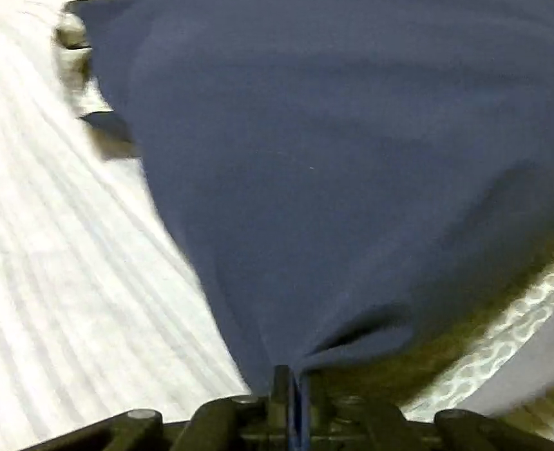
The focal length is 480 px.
What is the depth value of pixel [73, 448]? Tell me briefly. Answer: The depth at pixel [73, 448] is 8.2 cm.
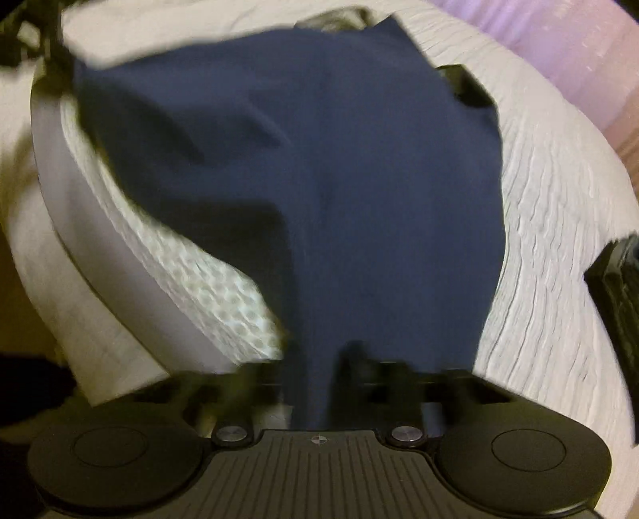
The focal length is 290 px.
What is the depth value of pixel [208, 508]? Tell me briefly. Answer: The depth at pixel [208, 508] is 3.8 cm.
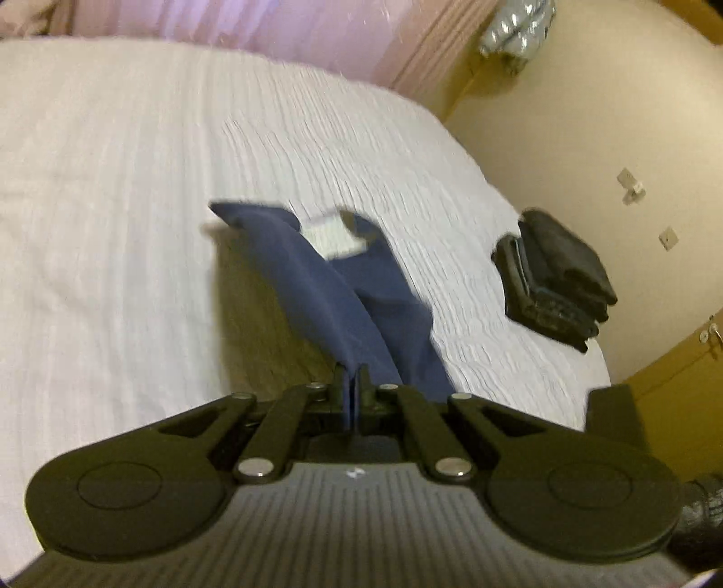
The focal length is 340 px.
What is the depth value of pixel [302, 578]? Tell me briefly. Answer: The depth at pixel [302, 578] is 3.6 cm.
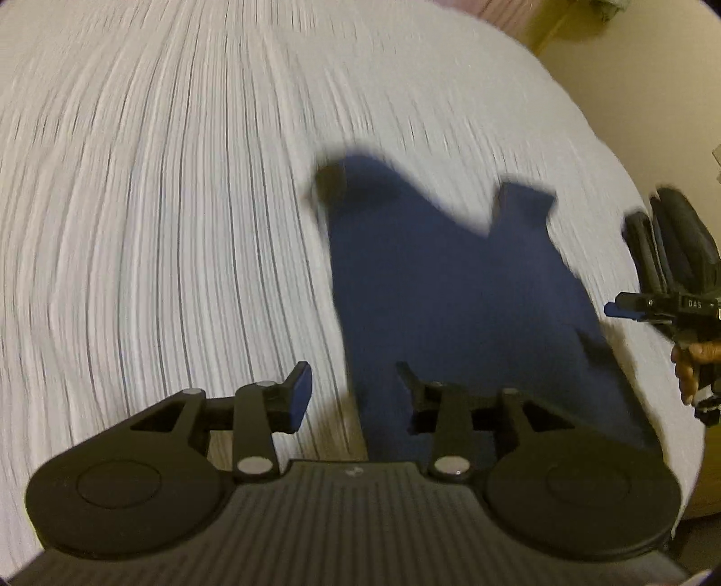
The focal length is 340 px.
What is the depth value of pixel [514, 478]? Tell me briefly. Answer: The depth at pixel [514, 478] is 5.8 cm.
